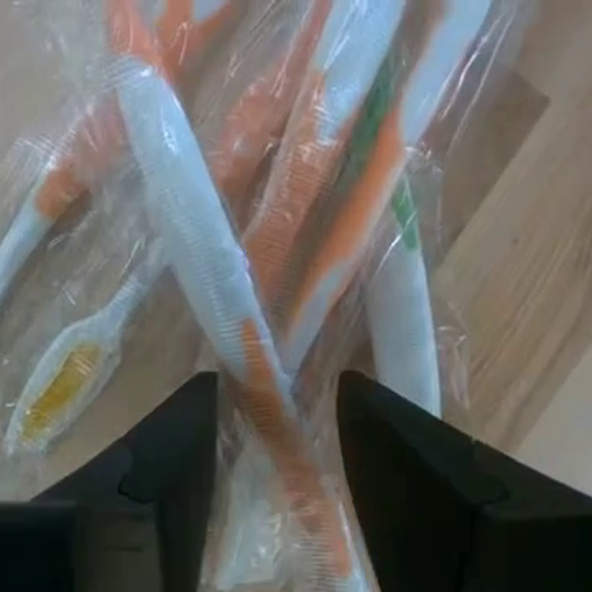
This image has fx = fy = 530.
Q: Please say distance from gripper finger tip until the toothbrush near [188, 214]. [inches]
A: Around 1.6 inches to the toothbrush near [188, 214].
